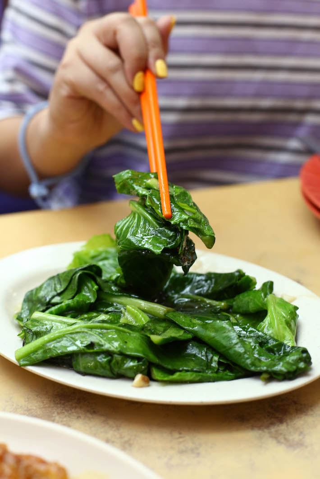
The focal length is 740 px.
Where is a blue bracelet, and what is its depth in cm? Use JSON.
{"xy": [35, 182], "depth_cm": 61.8}
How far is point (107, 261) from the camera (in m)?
0.441
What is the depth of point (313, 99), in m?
0.707
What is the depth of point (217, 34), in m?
0.668
